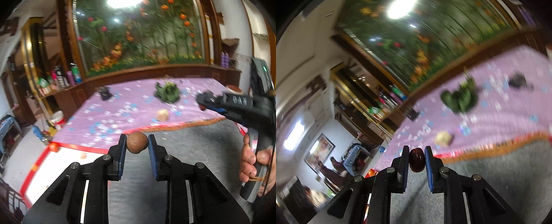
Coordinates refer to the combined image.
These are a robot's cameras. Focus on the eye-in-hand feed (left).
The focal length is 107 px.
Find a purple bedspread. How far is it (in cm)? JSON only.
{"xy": [110, 119], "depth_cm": 40.9}
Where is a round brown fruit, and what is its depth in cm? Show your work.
Position in the image: (137, 143)
Endpoints: (137, 132), (137, 154)
Size in pixels = 154 - 132 = 22 px
Actual size ≈ 2.3 cm
Distance from the camera = focal length × actual size / size in pixels = 107 × 2.3 / 22 = 11.2 cm
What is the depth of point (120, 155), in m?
0.08
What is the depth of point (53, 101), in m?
1.69
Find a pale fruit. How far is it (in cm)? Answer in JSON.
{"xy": [162, 115], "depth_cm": 33.3}
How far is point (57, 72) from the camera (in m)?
1.38
